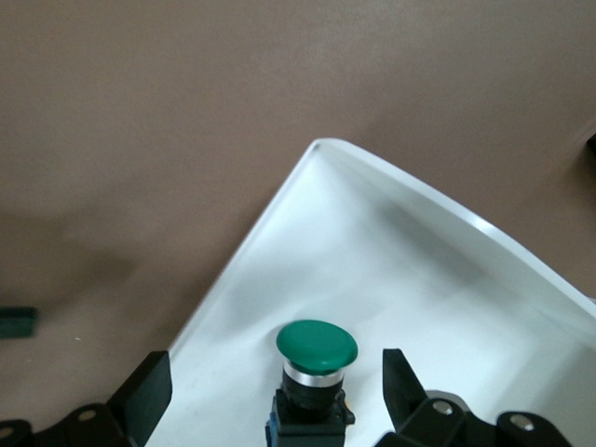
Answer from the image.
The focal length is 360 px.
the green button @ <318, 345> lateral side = right
